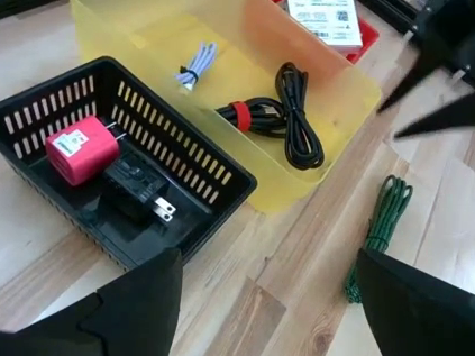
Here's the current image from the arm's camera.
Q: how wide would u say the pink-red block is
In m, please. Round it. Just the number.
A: 0.05
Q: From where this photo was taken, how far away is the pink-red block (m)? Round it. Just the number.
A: 0.25
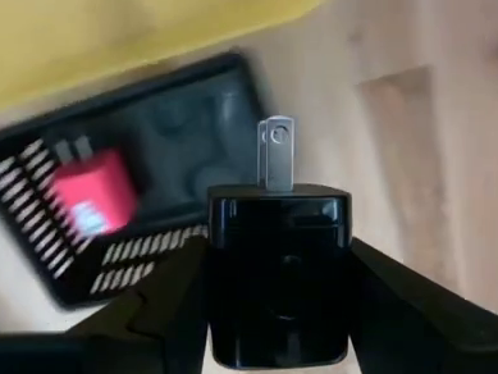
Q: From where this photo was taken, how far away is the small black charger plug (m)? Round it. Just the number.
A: 0.09
